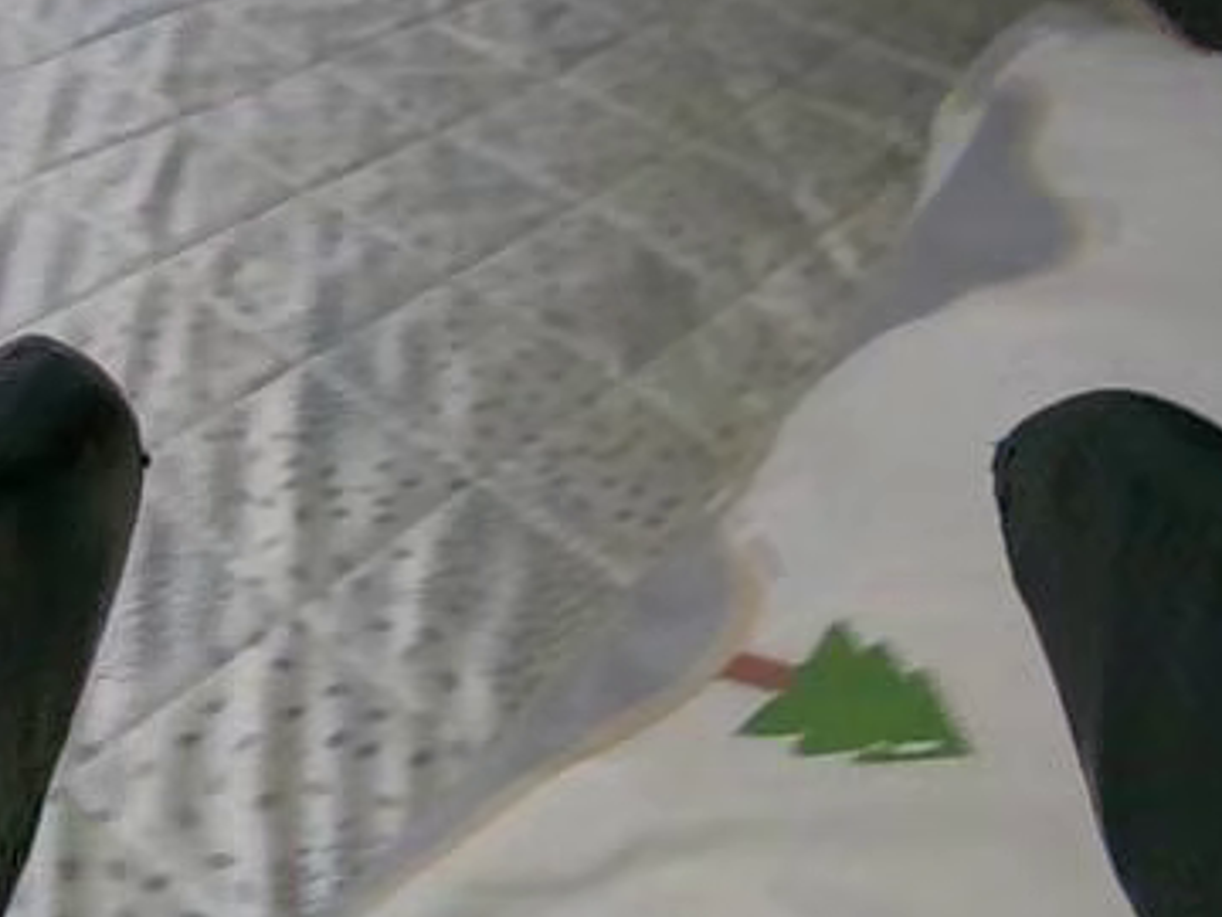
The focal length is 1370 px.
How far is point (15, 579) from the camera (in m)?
0.080
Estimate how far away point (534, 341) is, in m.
0.611
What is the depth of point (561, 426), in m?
0.571
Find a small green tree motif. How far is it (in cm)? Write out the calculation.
Position in the image: (850, 697)
Edges: (784, 674), (937, 756)
Size in the image = √((937 − 784)² + (756 − 674)²) = 174 px
Actual size ≈ 3.9 cm
Depth = focal length × actual size ÷ size in the image = 1370 × 3.9 ÷ 174 = 30.7 cm
